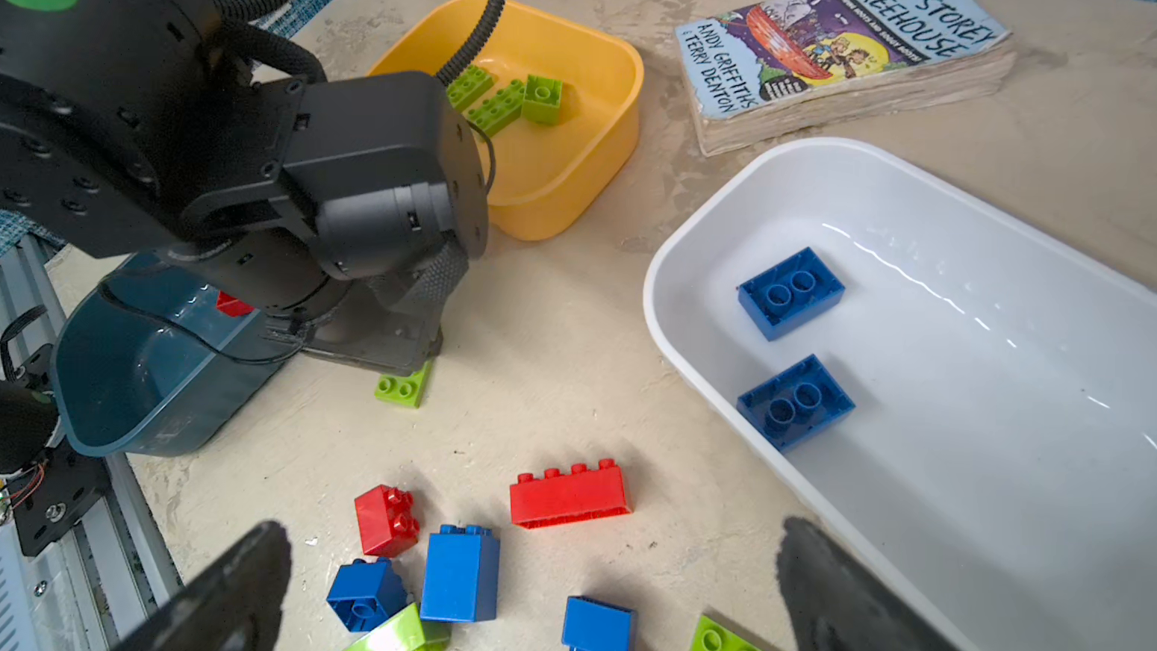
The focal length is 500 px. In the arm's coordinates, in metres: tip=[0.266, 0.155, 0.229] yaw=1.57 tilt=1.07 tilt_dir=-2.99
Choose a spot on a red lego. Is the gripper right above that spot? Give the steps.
Red lego: pixel (560, 498)
Spot straight below the gripper: (644, 608)
Error right in the picture ≈ -0.039 m
Error up in the picture ≈ 0.049 m
Picture right, in the arm's axes = (cos(yaw), sin(yaw)) = (cos(1.57), sin(1.57)) = (0.001, 1.000)
Picture up, in the arm's axes = (-sin(yaw), cos(yaw)) = (-1.000, 0.001)
Move = error right × picture right + error up × picture up = -0.039 × (0.001, 1.000) + 0.049 × (-1.000, 0.001) = (-0.049, -0.039) m
Target = tip + move = (0.266, 0.155) + (-0.049, -0.039) = (0.217, 0.116) m
Distance to move = √((-0.049)² + (-0.039)²) = 0.063 m
Lined up (within 0.02 m)? 0.063 ≥ 0.02, so no
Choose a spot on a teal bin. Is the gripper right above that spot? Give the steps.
Teal bin: pixel (166, 414)
Spot straight below the gripper: (644, 608)
Error right in the picture ≈ -0.311 m
Error up in the picture ≈ 0.105 m
Picture right, in the arm's axes = (cos(yaw), sin(yaw)) = (cos(1.57), sin(1.57)) = (0.001, 1.000)
Picture up, in the arm's axes = (-sin(yaw), cos(yaw)) = (-1.000, 0.001)
Move = error right × picture right + error up × picture up = -0.311 × (0.001, 1.000) + 0.105 × (-1.000, 0.001) = (-0.105, -0.311) m
Target = tip + move = (0.266, 0.155) + (-0.105, -0.311) = (0.161, -0.156) m
Distance to move = √((-0.105)² + (-0.311)²) = 0.328 m
Lined up (within 0.02 m)? 0.328 ≥ 0.02, so no
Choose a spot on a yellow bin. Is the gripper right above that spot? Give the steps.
Yellow bin: pixel (569, 57)
Spot straight below the gripper: (644, 608)
Error right in the picture ≈ -0.016 m
Error up in the picture ≈ 0.382 m
Picture right, in the arm's axes = (cos(yaw), sin(yaw)) = (cos(1.57), sin(1.57)) = (0.001, 1.000)
Picture up, in the arm's axes = (-sin(yaw), cos(yaw)) = (-1.000, 0.001)
Move = error right × picture right + error up × picture up = -0.016 × (0.001, 1.000) + 0.382 × (-1.000, 0.001) = (-0.382, -0.016) m
Target = tip + move = (0.266, 0.155) + (-0.382, -0.016) = (-0.116, 0.139) m
Distance to move = √((-0.382)² + (-0.016)²) = 0.382 m
Lined up (within 0.02 m)? 0.382 ≥ 0.02, so no
